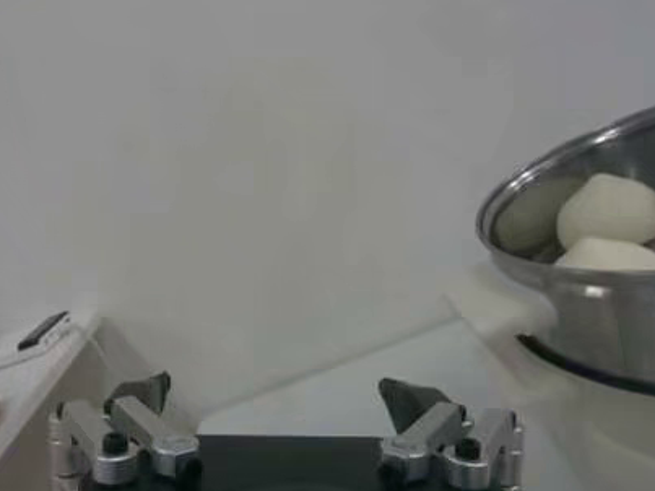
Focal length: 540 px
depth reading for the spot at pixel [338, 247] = 27 inches
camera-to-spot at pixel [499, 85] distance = 25 inches
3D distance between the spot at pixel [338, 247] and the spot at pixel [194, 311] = 8 inches
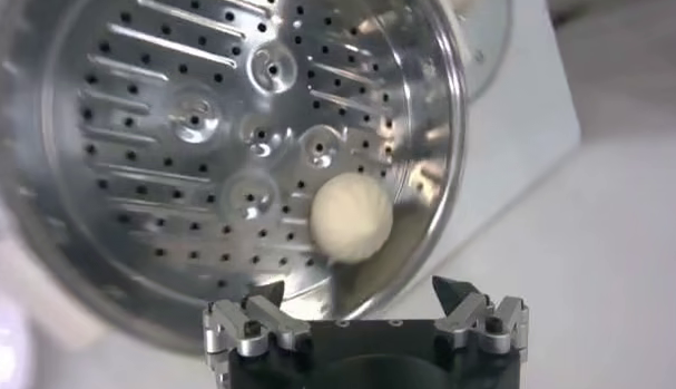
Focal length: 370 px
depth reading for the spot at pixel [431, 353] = 6 inches
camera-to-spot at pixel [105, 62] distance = 10 inches
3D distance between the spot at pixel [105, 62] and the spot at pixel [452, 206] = 11 inches
